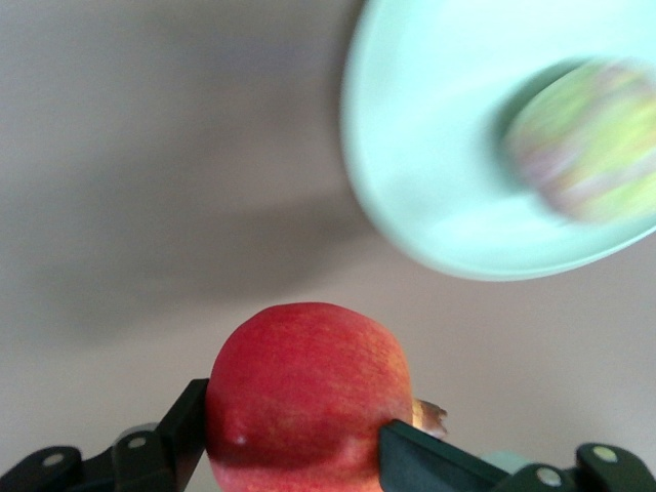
Q: please estimate depth for the green plate located at (431, 154)
A: about 22.7 cm
Q: What's the distance to pixel (367, 417) from the camera position?
A: about 11.8 cm
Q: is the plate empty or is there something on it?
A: there's something on it
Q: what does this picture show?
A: a close view of a black gripper and a round red fruit, with a light turquoise dish in the upper right and a blurry green and purple round item on it.
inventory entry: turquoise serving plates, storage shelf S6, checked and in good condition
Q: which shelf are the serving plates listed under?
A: shelf S6
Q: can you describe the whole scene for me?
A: two black gripper fingers reach in from the bottom edge, with a red fruit that looks like a pomegranate between them. a pale turquoise plate sits at the upper right with a blurry, rounded yellow-green and purplish item on it. the surface behind is plain and greyish, with soft shadows across it.
Q: Is the yellow-green fruit located at (586, 139) out past 30 cm from the camera?
A: no
